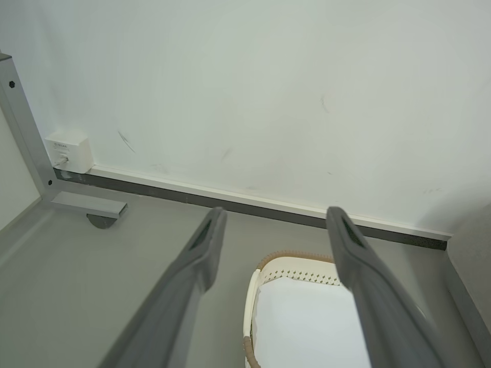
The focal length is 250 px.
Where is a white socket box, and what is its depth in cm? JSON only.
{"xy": [69, 151], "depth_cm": 62.7}
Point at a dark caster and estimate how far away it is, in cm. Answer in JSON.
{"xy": [101, 221], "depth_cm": 62.0}
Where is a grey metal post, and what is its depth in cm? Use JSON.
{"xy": [14, 112], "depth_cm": 44.6}
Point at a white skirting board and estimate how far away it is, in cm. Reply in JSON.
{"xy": [249, 199], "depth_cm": 73.1}
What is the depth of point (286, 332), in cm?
44.9
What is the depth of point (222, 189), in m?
0.731
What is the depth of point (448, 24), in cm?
45.4
